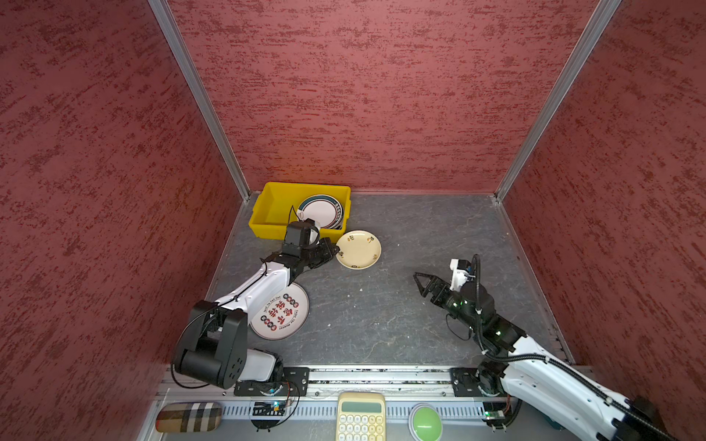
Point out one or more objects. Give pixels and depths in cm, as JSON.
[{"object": "white plate red characters", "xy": [286, 317], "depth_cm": 86.8}, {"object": "aluminium base rail", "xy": [399, 389], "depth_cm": 74.2}]
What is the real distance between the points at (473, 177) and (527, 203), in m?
0.24
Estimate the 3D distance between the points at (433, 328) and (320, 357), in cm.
36.6
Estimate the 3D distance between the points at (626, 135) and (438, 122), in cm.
52.5
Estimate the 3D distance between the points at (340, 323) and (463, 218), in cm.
68.8
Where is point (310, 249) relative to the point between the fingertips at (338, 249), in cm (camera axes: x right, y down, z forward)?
-6.6, -1.4, -13.0
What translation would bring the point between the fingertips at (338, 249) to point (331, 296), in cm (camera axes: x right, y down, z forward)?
-2.7, 16.8, 3.2
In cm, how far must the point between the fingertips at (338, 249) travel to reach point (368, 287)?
18.7
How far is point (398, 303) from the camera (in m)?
0.91
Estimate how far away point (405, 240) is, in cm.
107.9
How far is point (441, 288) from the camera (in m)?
0.70
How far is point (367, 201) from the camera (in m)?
1.23
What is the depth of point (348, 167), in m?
1.17
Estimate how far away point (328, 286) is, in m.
0.95
